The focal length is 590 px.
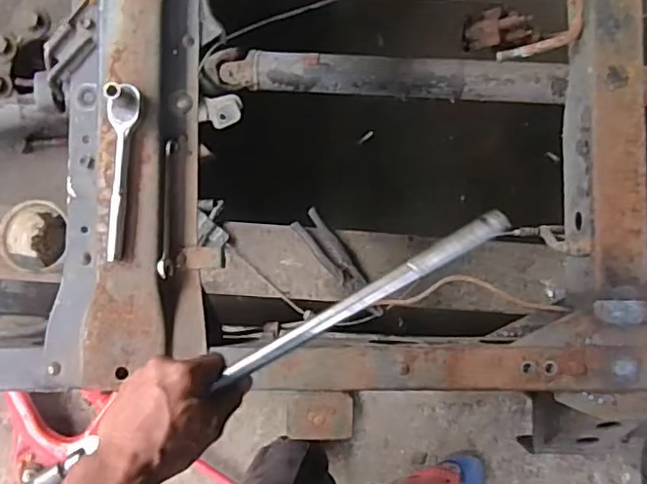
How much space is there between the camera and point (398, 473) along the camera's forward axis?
1248 millimetres

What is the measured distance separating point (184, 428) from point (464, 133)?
1.15 meters

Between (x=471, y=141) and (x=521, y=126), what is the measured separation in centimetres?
12.4

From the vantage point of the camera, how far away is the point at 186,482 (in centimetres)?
124.2

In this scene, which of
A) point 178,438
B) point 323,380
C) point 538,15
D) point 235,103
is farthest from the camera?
point 538,15

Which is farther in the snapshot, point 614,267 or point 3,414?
point 3,414

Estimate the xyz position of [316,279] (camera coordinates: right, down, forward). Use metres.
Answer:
(-0.013, 0.065, 1.036)

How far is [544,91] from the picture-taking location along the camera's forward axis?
0.98 m

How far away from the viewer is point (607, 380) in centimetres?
65.8

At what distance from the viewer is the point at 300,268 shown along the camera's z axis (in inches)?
40.87

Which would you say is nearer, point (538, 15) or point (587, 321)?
point (587, 321)

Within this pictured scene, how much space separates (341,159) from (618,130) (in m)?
0.76

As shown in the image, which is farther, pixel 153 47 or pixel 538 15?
pixel 538 15

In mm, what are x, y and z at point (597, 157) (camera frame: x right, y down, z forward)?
(315, -97, 686)

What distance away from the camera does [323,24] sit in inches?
55.67

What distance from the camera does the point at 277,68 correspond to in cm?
102.2

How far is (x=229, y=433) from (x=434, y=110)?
0.88 m

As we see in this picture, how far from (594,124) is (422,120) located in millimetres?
757

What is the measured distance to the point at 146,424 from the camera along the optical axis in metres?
0.45

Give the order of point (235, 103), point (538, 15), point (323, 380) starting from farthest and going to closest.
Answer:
point (538, 15)
point (235, 103)
point (323, 380)

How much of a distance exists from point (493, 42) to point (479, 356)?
2.487 feet

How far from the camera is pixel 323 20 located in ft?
4.63

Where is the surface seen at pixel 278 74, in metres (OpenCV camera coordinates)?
(-0.078, -0.288, 1.024)
